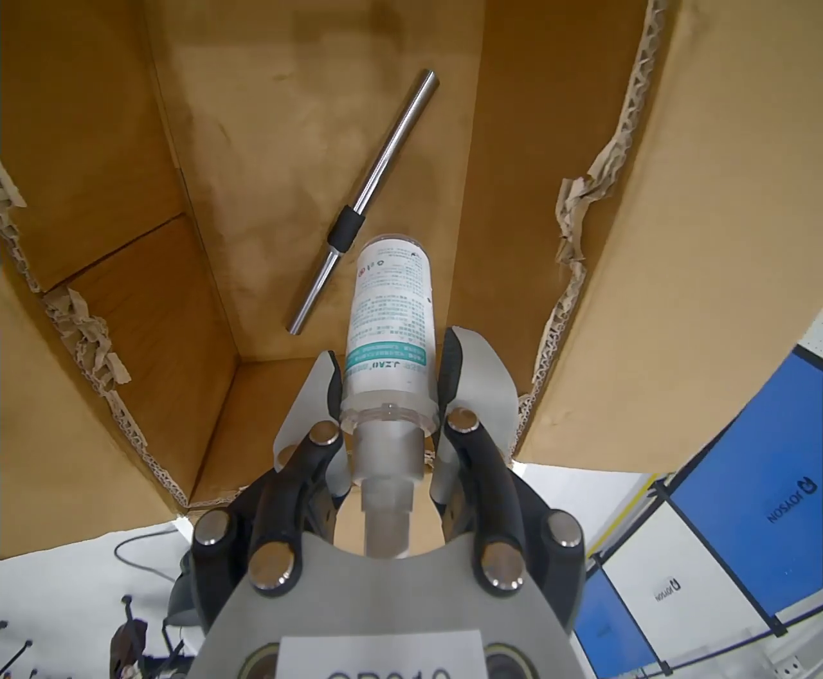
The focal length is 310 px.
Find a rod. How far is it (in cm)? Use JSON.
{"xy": [379, 173], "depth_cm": 22.9}
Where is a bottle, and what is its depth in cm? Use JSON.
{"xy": [389, 321], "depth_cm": 11.5}
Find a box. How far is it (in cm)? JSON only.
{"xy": [707, 193], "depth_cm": 11.6}
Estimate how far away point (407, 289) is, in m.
0.128
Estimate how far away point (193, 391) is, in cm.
22.3
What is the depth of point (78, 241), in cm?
12.5
